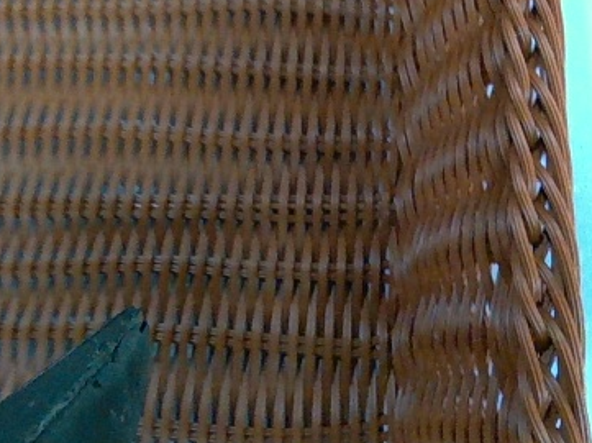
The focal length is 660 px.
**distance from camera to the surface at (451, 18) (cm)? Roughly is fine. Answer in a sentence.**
The z-distance from the camera to the surface at (451, 18) is 18 centimetres.

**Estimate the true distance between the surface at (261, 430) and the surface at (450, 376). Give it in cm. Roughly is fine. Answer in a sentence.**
The surface at (261, 430) and the surface at (450, 376) sit about 6 centimetres from each other.

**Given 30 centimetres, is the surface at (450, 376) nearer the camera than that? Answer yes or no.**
Yes

